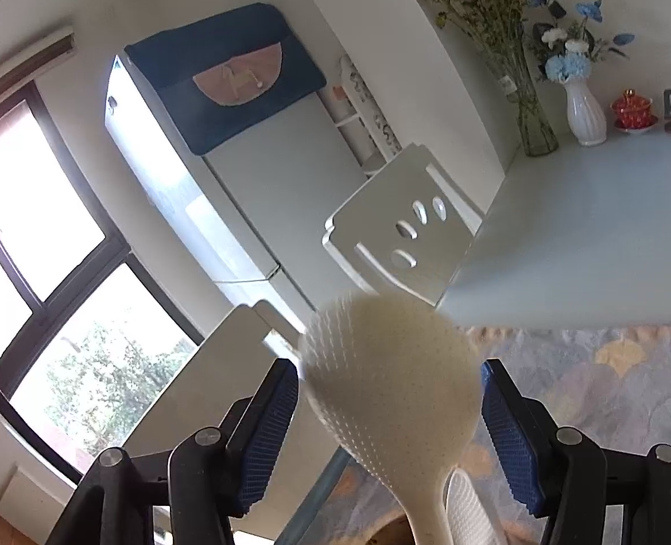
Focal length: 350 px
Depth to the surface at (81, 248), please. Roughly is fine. Roughly 128 centimetres
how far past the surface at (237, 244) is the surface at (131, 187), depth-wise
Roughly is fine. Roughly 36 centimetres
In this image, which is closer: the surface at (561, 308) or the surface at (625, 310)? The surface at (625, 310)
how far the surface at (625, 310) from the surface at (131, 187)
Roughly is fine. Roughly 166 centimetres
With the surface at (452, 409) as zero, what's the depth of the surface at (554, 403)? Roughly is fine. Roughly 17 centimetres
